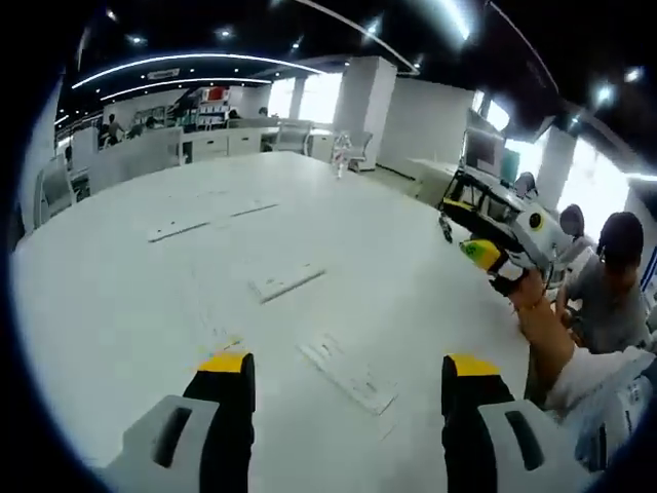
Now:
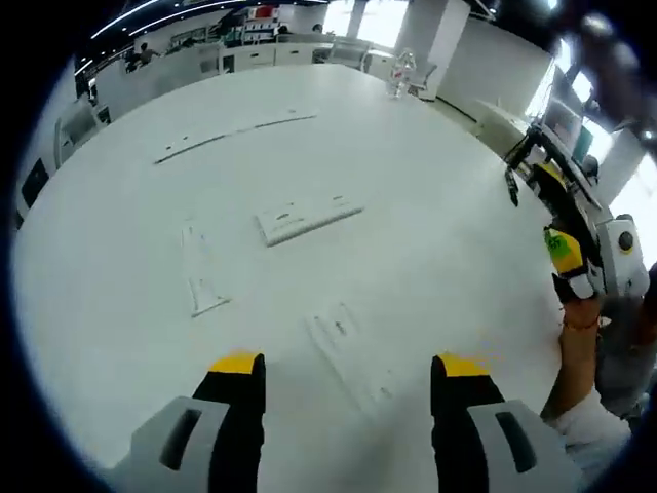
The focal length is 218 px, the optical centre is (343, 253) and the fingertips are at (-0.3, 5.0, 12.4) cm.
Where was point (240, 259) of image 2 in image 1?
[244, 312]
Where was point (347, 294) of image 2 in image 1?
[331, 327]
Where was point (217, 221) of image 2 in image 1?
[218, 287]
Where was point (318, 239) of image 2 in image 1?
[300, 295]
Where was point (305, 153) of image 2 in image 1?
[275, 235]
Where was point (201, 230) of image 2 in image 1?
[206, 294]
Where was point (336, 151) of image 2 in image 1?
[299, 232]
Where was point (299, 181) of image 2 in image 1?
[275, 256]
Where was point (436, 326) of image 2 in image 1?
[406, 340]
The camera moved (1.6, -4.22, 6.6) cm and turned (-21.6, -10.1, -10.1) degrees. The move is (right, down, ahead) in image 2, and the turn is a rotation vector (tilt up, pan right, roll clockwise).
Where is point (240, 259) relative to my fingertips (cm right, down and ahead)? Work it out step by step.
Same point in image 1: (244, 312)
Lens distortion: too large to triangulate
Estimated depth ≈ 17.0 cm
Right of the camera ≈ -8.7 cm
Down from the camera ≈ 0.5 cm
From the fingertips = (right, down, depth) - fingertips = (-8.7, 0.5, 17.0) - (-0.3, 5.0, 12.4) = (-8.4, -4.5, 4.6) cm
Between the fingers? no
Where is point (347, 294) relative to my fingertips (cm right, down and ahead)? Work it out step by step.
Same point in image 1: (331, 327)
Lens distortion: small
Corrected for the turn = (331, 327) rotated by (21.6, 10.1, 10.1) degrees = (364, 243)
Parallax in y = 243 - 294 = -51 px
Pixels from centre = 243 - 253 = -10 px
Depth = (focal length × move down - pixels from centre × move ahead) / parallax = (218 × (-4.22) - (-10) × 6.6) / (-51) = (-919.96 - (-66)) / (-51) = -853.96 / (-51) = 16.7 cm
Right of the camera = (x - centre x) × depth / focal length = (347 - 343) × 16.7 / 218 = 0.3 cm
Down from the camera = (y - centre y) × depth / focal length = (294 - 253) × 16.7 / 218 = 3.1 cm
From the fingertips = (right, down, depth) - fingertips = (0.3, 3.1, 16.7) - (-0.3, 5.0, 12.4) = (0.6, -1.9, 4.3) cm
Between the fingers? no
